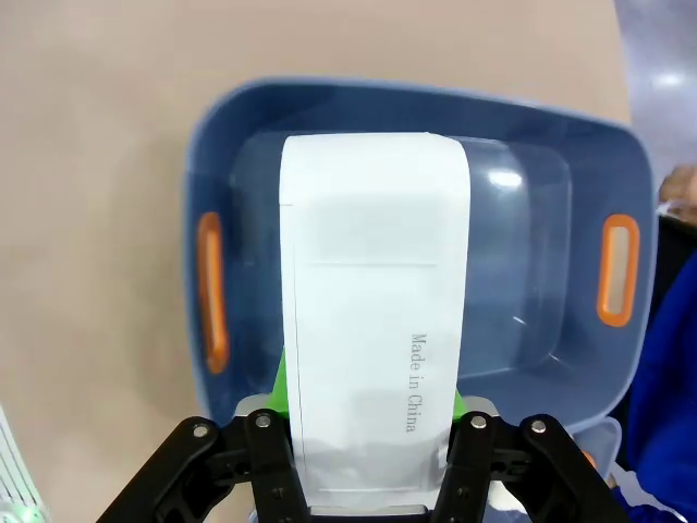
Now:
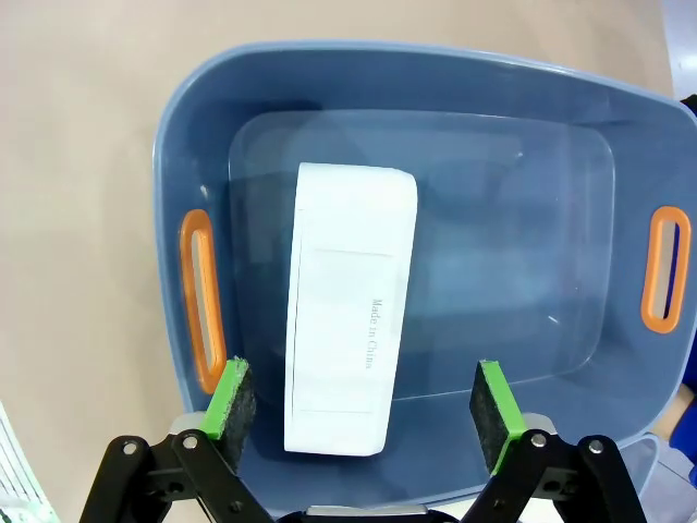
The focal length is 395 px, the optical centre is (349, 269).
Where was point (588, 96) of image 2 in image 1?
[545, 121]
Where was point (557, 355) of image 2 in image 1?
[520, 348]
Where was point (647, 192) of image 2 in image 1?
[600, 202]
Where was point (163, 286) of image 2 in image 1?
[190, 275]
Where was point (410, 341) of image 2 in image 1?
hidden
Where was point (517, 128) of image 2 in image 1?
[484, 147]
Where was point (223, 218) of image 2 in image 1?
[228, 222]
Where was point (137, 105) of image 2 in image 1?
[149, 117]
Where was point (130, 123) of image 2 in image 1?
[141, 134]
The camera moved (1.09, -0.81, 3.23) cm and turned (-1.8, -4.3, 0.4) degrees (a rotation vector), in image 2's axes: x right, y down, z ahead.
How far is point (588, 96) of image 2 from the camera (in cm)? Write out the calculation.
In image 1: (545, 121)
Lens distortion: too large to triangulate
Depth ≈ 15.8 cm
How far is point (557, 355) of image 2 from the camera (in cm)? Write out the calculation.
In image 1: (520, 348)
Lens distortion: too large to triangulate
Depth ≈ 25.8 cm
